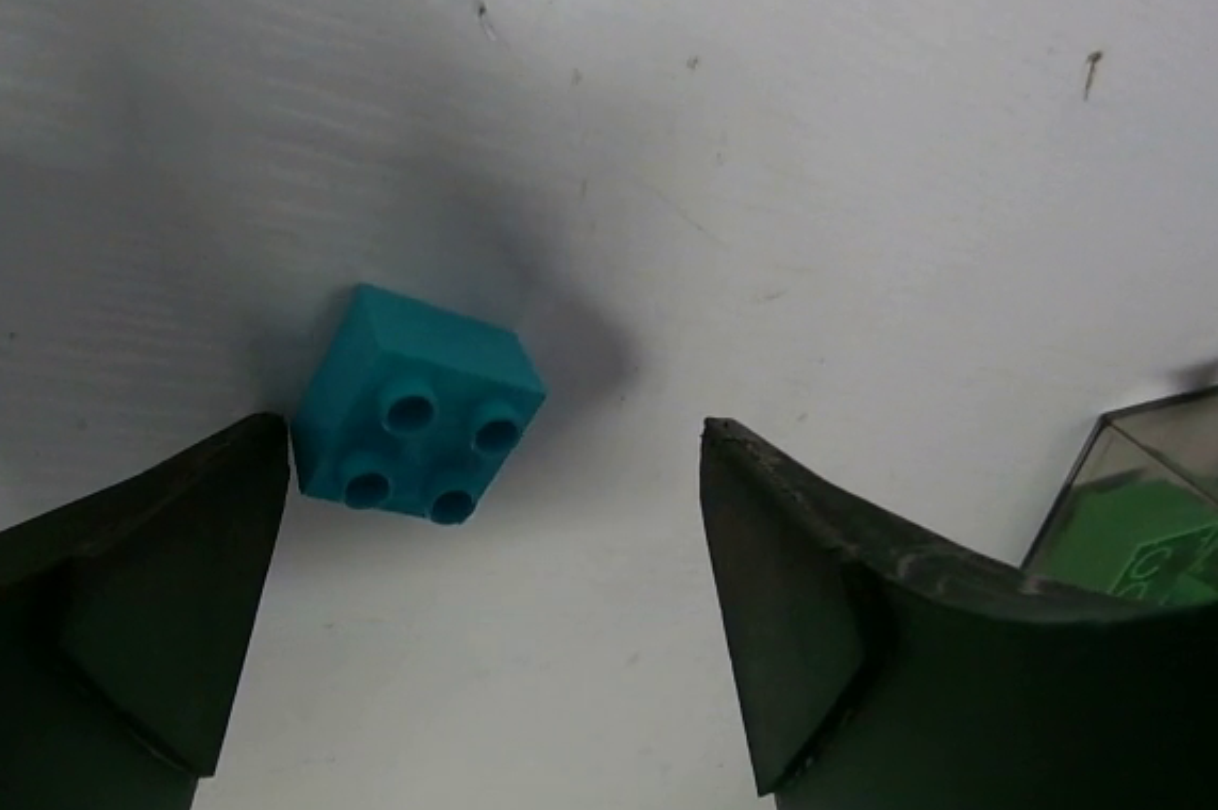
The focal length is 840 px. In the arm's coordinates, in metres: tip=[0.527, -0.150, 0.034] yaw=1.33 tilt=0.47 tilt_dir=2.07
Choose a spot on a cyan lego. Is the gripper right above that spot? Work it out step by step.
Cyan lego: pixel (423, 395)
Where the gripper would land: (489, 434)
Error right in the picture ≈ -0.014 m
Error up in the picture ≈ 0.019 m
Picture right, in the arm's axes = (cos(yaw), sin(yaw)) = (cos(1.33), sin(1.33)) = (0.238, 0.971)
Picture up, in the arm's axes = (-sin(yaw), cos(yaw)) = (-0.971, 0.238)
Move = error right × picture right + error up × picture up = -0.014 × (0.238, 0.971) + 0.019 × (-0.971, 0.238) = (-0.022, -0.009) m
Goal = tip + move = (0.527, -0.150) + (-0.022, -0.009) = (0.505, -0.159) m
Length of the move = √((-0.022)² + (-0.009)²) = 0.024 m
Lined up (within 0.02 m)? 0.024 ≥ 0.02, so no
